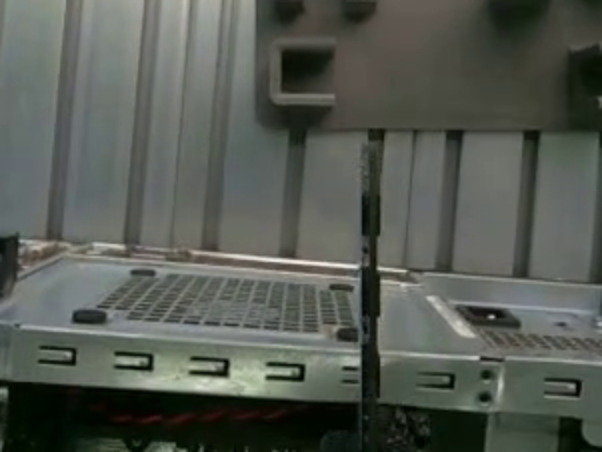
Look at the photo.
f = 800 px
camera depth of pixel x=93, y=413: 40 cm
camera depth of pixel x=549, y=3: 38 cm
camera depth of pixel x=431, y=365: 24 cm
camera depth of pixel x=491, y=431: 25 cm
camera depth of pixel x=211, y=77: 40 cm
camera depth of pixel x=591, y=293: 40 cm
